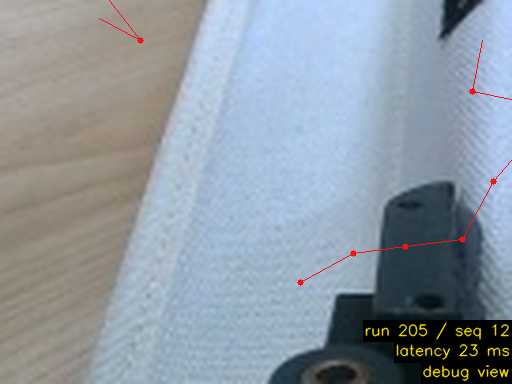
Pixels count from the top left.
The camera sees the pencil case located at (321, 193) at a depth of 20.2 centimeters.
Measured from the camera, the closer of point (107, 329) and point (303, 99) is point (107, 329).
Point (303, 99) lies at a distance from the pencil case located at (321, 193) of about 3.1 centimeters.
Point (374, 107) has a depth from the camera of 21.6 centimeters.
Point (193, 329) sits 18.4 centimeters from the camera.
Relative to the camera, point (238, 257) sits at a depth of 19.3 centimeters.
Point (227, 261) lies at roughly 19.3 centimeters from the camera.
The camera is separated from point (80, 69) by 23.7 centimeters.
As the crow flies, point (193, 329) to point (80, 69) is 8.7 centimeters.
